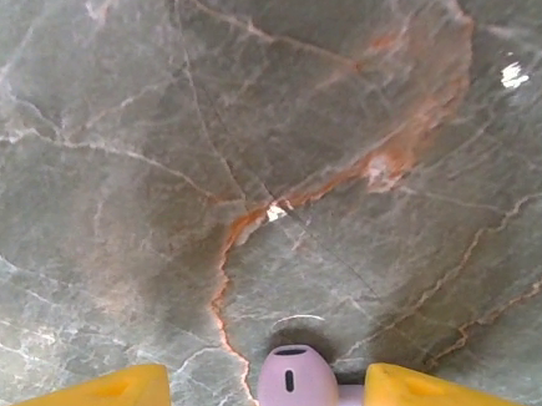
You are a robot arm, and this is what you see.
Query: Please estimate the fingertips' distance from the lilac earbud. Answer in centimeters.
Result: 0.7 cm
